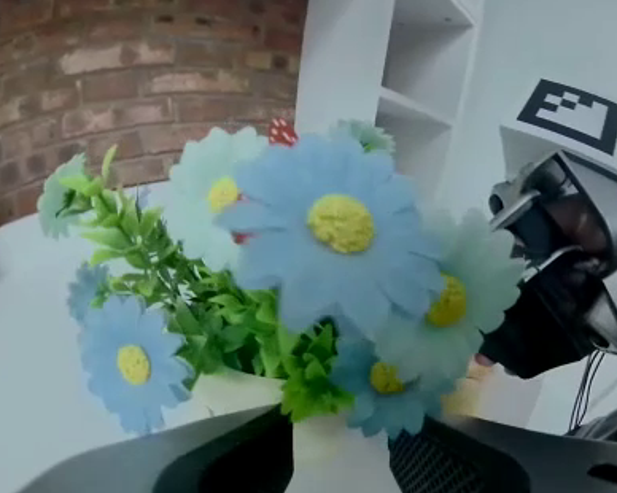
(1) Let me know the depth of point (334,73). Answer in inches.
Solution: Roughly 15.7 in from the viewpoint.
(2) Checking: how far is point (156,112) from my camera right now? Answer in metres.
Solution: Estimated at 0.437 m.
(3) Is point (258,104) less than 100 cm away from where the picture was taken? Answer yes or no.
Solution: Yes.
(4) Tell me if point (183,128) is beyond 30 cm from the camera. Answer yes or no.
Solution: Yes.
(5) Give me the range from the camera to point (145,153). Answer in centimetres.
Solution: About 45.8 cm.
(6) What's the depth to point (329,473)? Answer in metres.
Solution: It's about 0.114 m away.
